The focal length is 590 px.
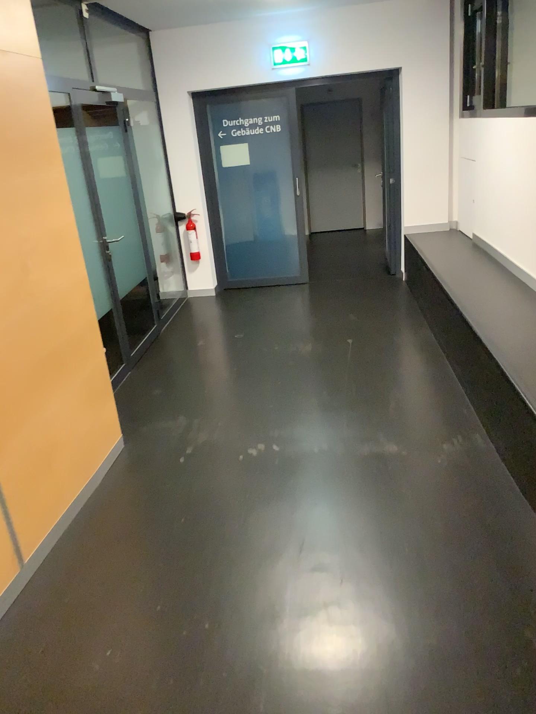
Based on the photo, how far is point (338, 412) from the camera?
3562 mm

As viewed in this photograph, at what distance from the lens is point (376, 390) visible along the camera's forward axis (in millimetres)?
3785

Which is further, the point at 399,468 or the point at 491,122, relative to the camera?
the point at 491,122

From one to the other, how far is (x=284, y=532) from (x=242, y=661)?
698mm

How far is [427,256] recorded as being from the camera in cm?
481

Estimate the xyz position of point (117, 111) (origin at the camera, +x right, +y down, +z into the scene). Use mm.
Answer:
(-1148, -1826, 4547)

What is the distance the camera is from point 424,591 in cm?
206

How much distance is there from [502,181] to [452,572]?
320cm

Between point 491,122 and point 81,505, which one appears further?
point 491,122

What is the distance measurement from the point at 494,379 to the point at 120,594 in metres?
2.08

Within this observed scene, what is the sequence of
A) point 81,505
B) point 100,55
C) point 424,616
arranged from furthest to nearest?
point 100,55
point 81,505
point 424,616

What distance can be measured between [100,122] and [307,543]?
10.9 ft

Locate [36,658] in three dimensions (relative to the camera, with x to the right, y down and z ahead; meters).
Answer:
(-0.75, 1.00, 1.92)

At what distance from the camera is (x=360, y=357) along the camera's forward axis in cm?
434

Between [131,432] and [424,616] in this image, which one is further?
[131,432]

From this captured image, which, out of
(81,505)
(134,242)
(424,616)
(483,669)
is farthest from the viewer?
(134,242)

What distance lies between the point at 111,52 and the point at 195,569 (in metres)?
4.00

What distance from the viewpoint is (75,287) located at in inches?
115

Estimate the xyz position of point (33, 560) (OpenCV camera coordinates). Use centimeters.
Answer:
(-94, 85, 238)

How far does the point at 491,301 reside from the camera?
369 centimetres

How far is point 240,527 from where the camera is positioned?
2557 millimetres

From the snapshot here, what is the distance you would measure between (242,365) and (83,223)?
150cm

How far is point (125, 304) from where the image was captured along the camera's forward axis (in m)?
4.61
